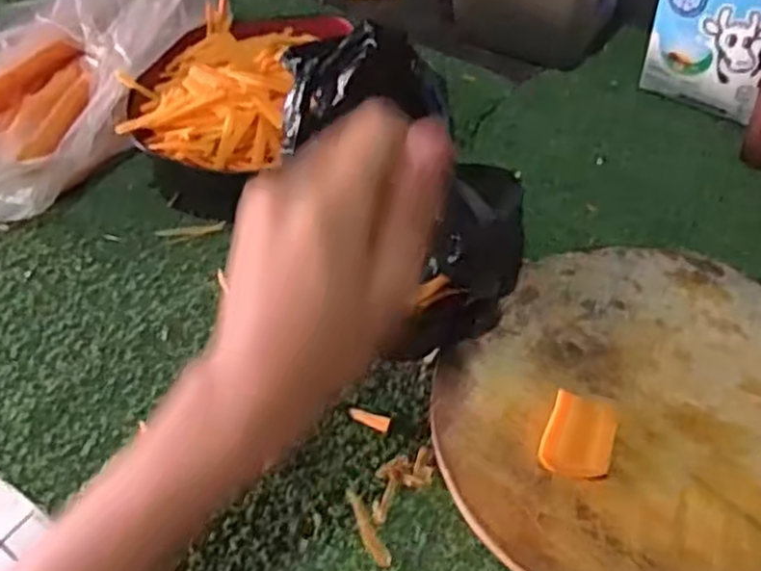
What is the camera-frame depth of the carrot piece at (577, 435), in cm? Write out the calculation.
Edges: (592, 398), (567, 478)
Actual size across the view: about 4.5 cm
Size in the image = sqrt((592 - 567)^2 + (478 - 398)^2) = 84 px
Focal length: about 770 px
Distance = focal length * actual size / size in the image = 770 * 4.5 / 84 = 41.2 cm
